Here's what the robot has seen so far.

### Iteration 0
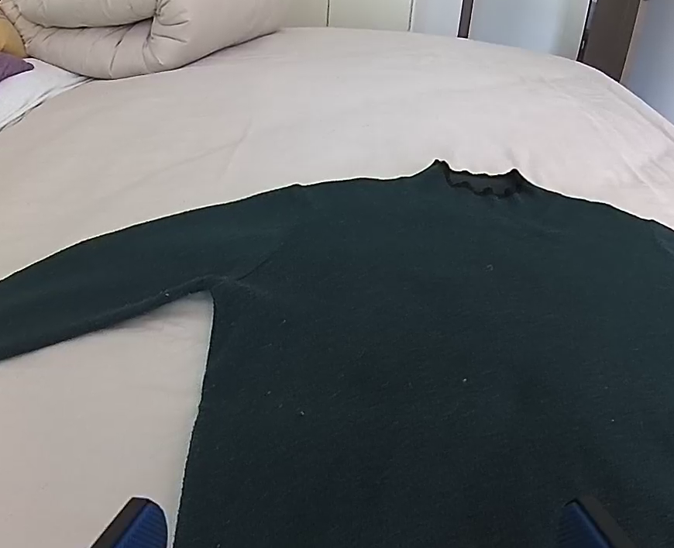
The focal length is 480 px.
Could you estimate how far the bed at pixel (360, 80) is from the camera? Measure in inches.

~35.2 in.

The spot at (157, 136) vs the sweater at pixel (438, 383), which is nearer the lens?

The sweater at pixel (438, 383).

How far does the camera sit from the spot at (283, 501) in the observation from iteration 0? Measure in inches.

~8.7 in.

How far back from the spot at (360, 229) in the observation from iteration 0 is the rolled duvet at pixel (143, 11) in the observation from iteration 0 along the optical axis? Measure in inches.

~24.7 in.


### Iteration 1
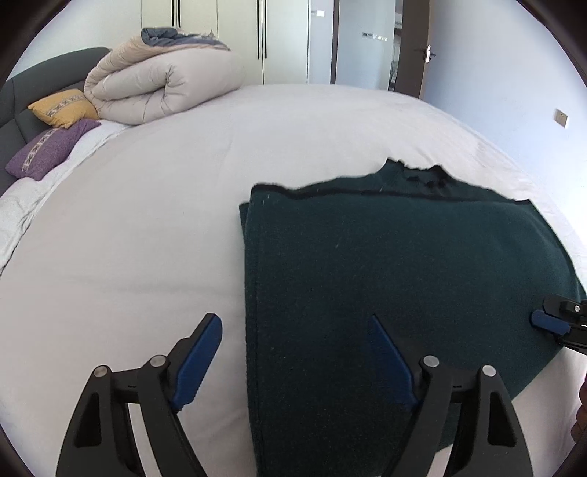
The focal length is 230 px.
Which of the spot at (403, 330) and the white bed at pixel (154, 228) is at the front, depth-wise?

The spot at (403, 330).

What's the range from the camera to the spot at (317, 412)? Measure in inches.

~4.1 in.

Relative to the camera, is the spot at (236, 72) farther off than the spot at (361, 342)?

Yes.


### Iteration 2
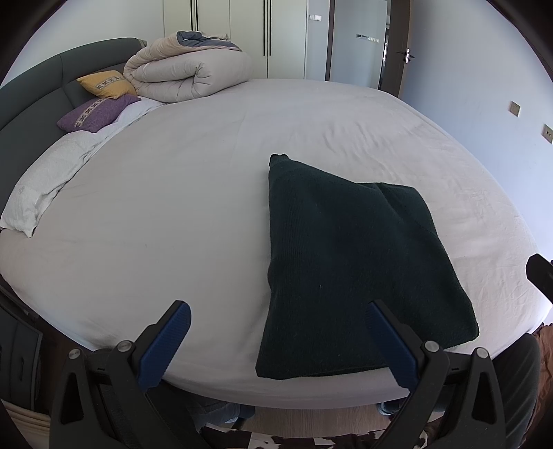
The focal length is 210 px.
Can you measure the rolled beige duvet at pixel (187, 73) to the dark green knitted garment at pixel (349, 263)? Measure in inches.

~54.5 in.

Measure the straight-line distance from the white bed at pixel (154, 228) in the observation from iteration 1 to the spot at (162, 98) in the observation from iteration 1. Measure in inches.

~34.4 in.

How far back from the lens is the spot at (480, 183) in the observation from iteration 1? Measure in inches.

~12.2 in.

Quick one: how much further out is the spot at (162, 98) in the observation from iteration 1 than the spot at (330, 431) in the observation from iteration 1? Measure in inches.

~22.6 in.

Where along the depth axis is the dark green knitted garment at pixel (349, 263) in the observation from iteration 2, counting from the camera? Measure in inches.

~8.8 in.

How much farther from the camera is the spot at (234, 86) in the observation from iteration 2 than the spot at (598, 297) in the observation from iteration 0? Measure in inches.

30.9 in.

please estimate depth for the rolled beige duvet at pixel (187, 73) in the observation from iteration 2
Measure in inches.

~35.8 in.

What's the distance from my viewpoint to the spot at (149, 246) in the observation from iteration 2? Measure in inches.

~11.3 in.

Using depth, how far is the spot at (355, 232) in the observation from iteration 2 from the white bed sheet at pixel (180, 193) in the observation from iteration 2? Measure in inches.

~12.3 in.

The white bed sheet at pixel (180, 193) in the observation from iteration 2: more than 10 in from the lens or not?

Yes.

